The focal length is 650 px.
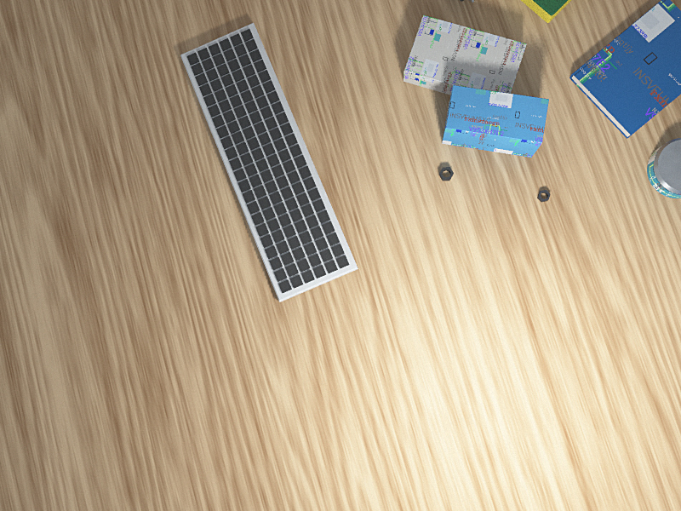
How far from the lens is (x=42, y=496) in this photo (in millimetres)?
988

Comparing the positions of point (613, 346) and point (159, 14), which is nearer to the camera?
point (613, 346)

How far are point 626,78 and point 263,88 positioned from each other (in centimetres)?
55.6

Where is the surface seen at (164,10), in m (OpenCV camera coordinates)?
(-0.292, -0.406, 1.073)

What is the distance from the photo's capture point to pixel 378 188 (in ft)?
3.30

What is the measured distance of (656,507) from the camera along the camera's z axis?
35.96 inches

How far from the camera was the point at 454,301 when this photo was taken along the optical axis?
3.193 ft

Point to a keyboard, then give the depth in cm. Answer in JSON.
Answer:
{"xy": [268, 163], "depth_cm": 101.0}

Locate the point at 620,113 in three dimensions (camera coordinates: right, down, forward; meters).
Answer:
(0.421, -0.213, 0.970)

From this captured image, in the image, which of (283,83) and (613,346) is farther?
(283,83)

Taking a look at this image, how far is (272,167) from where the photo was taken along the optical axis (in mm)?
1009

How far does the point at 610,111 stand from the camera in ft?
3.19

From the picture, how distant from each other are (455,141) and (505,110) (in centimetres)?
9.0

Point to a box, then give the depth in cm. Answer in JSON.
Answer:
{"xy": [461, 58], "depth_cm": 97.7}

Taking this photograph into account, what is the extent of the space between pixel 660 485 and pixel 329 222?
60.6cm

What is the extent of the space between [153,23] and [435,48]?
468 millimetres

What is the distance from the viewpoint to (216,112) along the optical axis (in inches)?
40.34

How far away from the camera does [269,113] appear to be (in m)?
1.02
